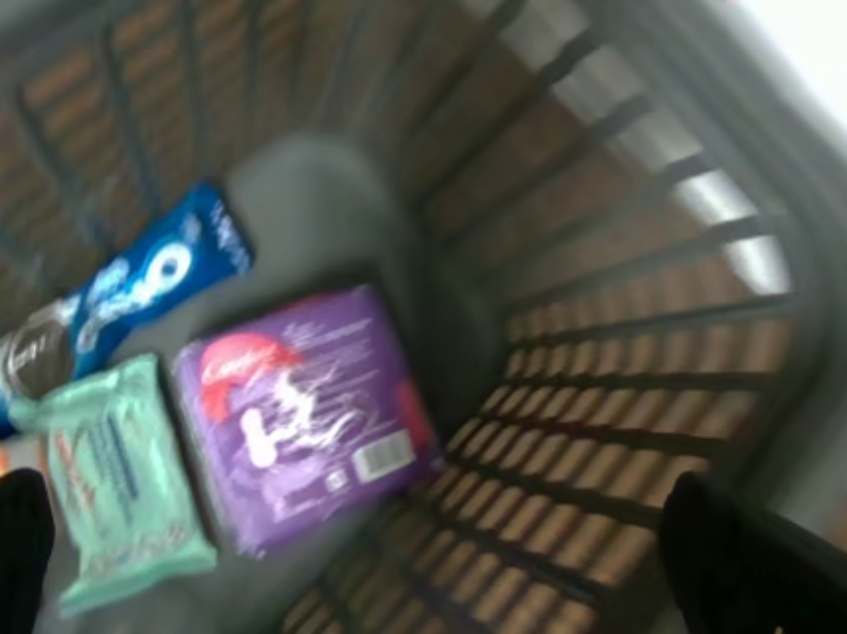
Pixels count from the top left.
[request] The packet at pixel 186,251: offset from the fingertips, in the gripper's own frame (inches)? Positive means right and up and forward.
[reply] [-4.0, -3.3, 11.3]
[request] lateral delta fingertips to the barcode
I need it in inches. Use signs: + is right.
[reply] 0.6
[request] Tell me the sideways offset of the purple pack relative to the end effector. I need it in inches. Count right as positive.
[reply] -1.1
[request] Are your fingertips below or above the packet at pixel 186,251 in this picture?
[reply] below
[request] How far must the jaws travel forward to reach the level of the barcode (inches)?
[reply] 8.5
